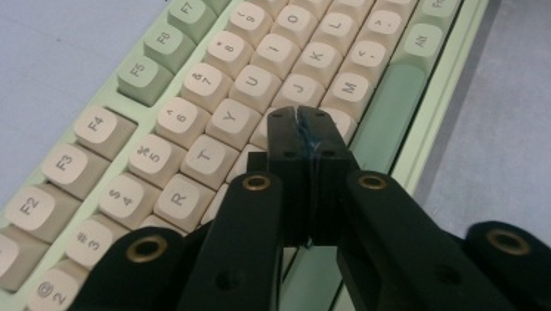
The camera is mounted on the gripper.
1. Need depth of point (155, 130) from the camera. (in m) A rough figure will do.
0.13 m
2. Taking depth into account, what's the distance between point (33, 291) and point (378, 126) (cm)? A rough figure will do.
14 cm
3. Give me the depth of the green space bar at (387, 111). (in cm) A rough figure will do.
13 cm
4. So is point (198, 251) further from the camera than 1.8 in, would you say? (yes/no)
Yes
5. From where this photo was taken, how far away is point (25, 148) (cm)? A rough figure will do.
18 cm
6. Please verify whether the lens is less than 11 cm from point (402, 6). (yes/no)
No
